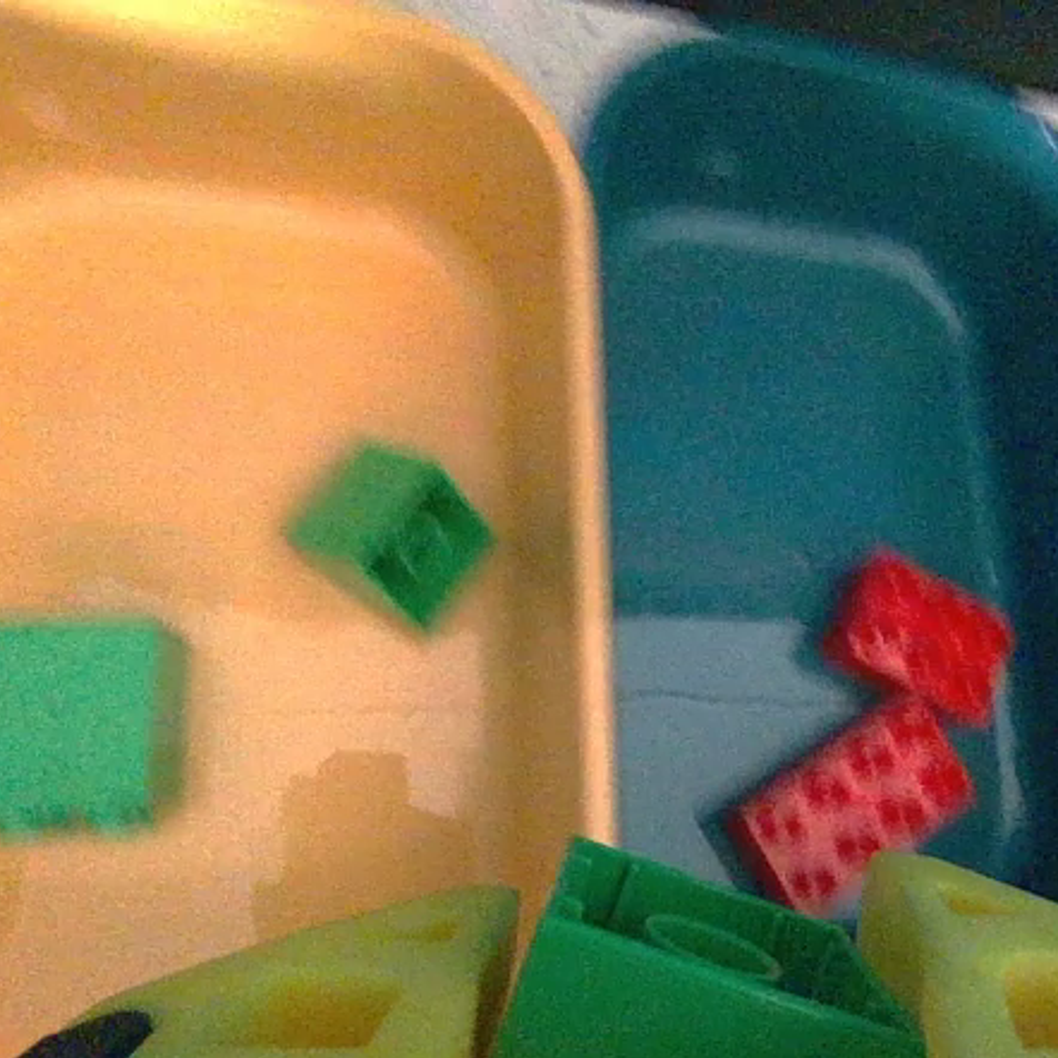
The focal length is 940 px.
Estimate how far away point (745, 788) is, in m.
0.257
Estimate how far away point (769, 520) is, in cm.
27.8
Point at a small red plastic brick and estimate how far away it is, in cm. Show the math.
Location: (913, 633)
Edge pixels: (843, 599), (999, 672)
Size in the image = sqrt((999 - 843)^2 + (672 - 599)^2) = 172 px
True size: about 5.0 cm
Distance = focal length * true size / size in the image = 940 * 5.0 / 172 = 27.3 cm
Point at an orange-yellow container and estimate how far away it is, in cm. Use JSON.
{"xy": [226, 238], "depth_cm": 24.2}
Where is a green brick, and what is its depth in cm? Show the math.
Location: (77, 724)
Edge pixels: (75, 618), (75, 824)
Size in the image = 824 - 618 = 206 px
True size: about 4.0 cm
Distance = focal length * true size / size in the image = 940 * 4.0 / 206 = 18.3 cm
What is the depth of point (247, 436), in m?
0.234
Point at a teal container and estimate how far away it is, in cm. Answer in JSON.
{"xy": [879, 336], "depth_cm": 30.5}
